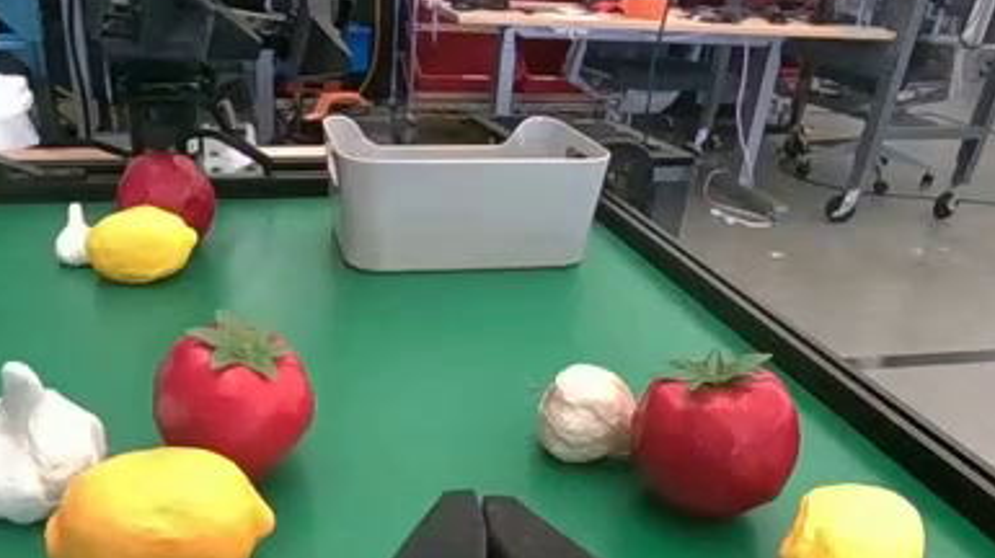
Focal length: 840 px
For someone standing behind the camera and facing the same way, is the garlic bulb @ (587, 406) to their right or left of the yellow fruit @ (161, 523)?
Right.
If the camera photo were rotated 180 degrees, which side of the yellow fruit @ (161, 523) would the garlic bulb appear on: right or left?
Left.
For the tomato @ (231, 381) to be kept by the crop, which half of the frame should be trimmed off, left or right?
Right.
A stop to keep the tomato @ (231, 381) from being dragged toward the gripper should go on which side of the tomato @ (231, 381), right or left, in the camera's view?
Right.
